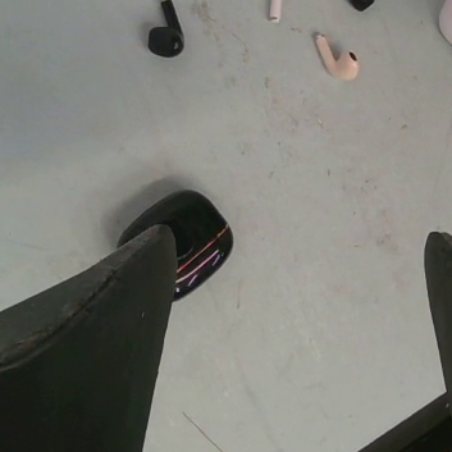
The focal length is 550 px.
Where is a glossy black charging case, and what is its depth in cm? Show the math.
Position in the image: (190, 234)
Opposite edges: (148, 207), (213, 271)
Size in the image = √((213 - 148)² + (271 - 207)²) = 91 px
True size ≈ 4.4 cm
Distance from the camera = focal length × true size / size in the image = 550 × 4.4 / 91 = 26.6 cm
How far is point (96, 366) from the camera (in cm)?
10.3
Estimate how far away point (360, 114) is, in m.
0.33
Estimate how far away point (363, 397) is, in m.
0.33
